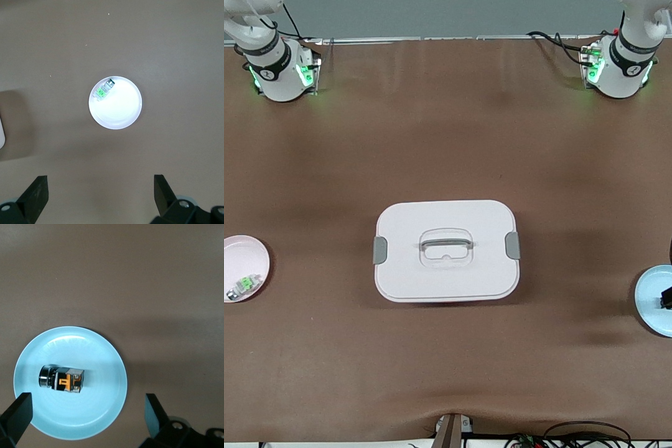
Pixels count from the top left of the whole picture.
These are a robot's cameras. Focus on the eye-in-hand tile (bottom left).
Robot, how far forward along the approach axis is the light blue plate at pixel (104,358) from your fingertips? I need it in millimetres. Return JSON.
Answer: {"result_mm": 153}
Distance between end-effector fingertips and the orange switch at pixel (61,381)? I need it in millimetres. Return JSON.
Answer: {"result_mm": 136}
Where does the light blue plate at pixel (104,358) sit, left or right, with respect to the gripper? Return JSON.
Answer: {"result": "right"}
